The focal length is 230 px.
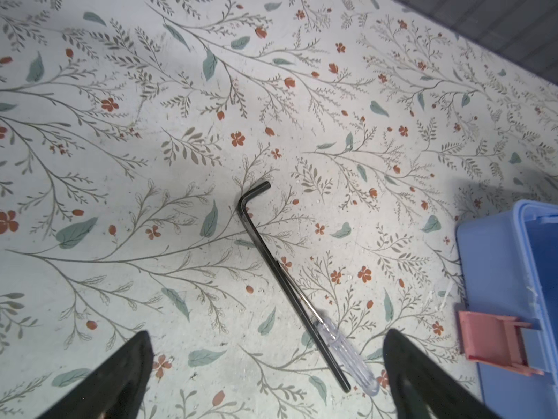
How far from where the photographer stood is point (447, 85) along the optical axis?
0.396 meters

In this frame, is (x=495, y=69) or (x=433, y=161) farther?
(x=495, y=69)

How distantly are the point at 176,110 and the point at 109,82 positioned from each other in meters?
0.069

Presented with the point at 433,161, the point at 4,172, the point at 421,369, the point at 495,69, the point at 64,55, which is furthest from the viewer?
the point at 495,69

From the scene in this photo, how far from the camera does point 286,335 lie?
0.223 metres

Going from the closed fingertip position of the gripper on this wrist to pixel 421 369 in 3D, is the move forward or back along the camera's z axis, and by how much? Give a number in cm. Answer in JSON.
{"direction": "back", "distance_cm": 1.9}

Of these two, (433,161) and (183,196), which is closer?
(183,196)

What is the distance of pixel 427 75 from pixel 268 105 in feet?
0.923

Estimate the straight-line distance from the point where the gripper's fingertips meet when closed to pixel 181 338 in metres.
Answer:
0.138

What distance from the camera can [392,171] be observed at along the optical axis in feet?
1.031

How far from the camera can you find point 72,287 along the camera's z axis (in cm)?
18.0

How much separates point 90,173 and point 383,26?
1.475 feet

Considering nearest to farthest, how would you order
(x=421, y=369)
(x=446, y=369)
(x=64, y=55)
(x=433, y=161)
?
(x=421, y=369) → (x=64, y=55) → (x=446, y=369) → (x=433, y=161)

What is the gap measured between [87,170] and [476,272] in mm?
426

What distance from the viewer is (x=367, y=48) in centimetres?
35.9

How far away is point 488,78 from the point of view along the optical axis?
0.435 m

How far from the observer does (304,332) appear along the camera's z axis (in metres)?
0.229

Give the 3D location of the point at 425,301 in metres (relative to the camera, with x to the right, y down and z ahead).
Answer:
(0.169, 0.099, 0.281)

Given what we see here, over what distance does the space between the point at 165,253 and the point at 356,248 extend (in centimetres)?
20.0

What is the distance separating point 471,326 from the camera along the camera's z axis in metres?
0.278

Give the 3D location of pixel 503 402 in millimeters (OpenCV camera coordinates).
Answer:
(229, 184, 253)

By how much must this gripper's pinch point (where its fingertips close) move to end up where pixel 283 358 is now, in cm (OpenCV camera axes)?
(0.9, 7.8, 12.4)

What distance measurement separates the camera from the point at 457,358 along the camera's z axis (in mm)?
276

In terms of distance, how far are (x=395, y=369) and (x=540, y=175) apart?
1.683ft

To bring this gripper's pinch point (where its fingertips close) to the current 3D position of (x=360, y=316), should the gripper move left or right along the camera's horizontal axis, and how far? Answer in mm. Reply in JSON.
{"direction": "right", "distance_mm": 90}

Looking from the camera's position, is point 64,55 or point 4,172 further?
point 64,55

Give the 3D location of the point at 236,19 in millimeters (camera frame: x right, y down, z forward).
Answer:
(-55, -227, 297)
